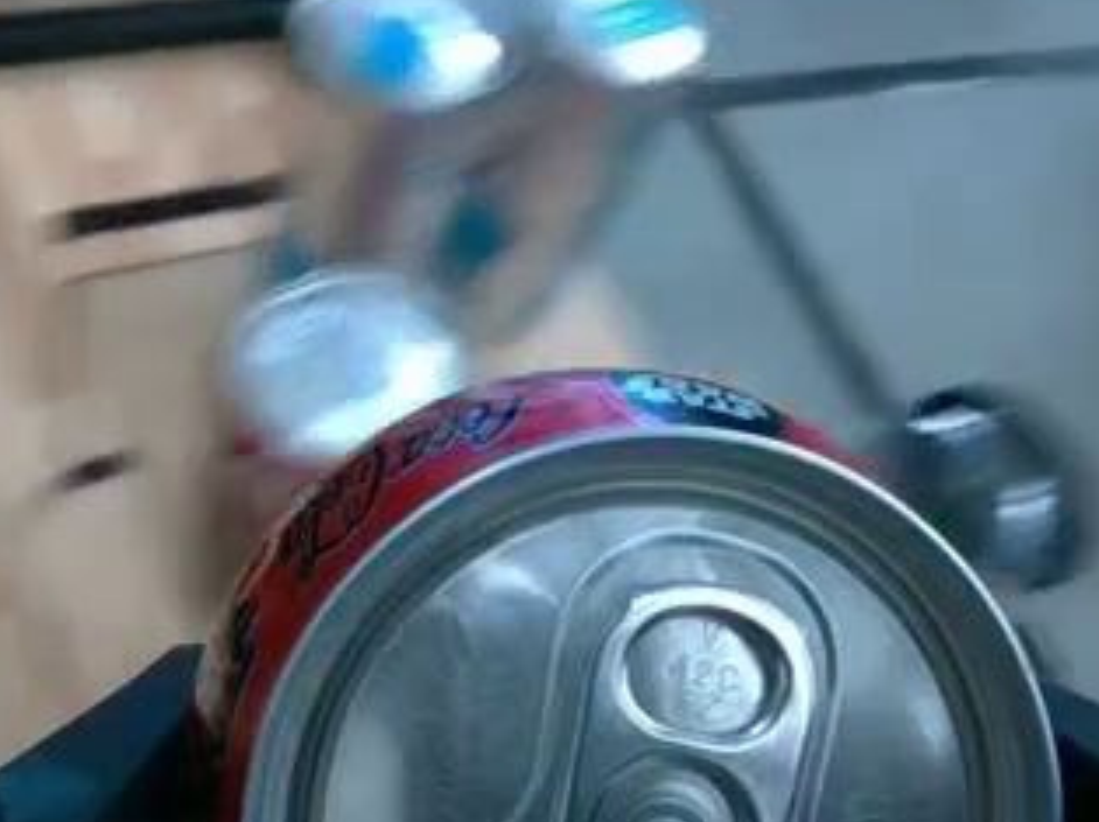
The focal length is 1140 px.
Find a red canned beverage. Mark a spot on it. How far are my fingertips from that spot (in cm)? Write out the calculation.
Where the fingertips would meet: at (617, 707), depth ≈ 10.9 cm
Red canned beverage: at (652, 785), depth ≈ 7.0 cm
Ahead = object depth - fingertip depth = 7.0 - 10.9 = -3.9 cm
Right of the fingertips ≈ -0.2 cm
Down from the fingertips ≈ -0.2 cm
Distance = √(ahead² + right² + down²) = √((-3.9)² + (-0.2)² + (-0.2)²) = 3.9 cm
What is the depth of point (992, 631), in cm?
7.3
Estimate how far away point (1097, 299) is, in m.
2.168
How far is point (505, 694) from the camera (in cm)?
7.1
